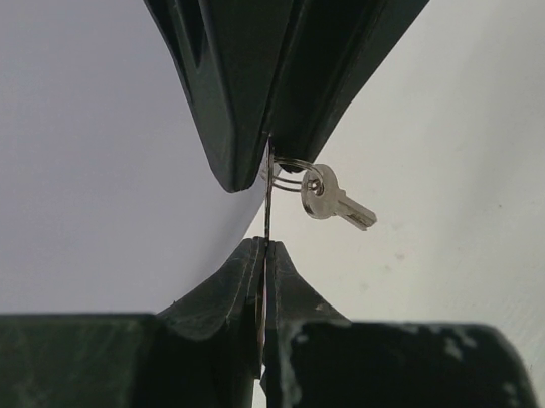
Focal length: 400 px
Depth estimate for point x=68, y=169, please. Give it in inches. 19.4
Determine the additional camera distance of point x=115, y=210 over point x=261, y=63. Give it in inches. 17.8
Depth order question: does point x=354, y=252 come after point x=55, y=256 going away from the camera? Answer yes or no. no
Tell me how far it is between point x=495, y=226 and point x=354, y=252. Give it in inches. 5.5
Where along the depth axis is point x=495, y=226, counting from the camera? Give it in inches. 11.7
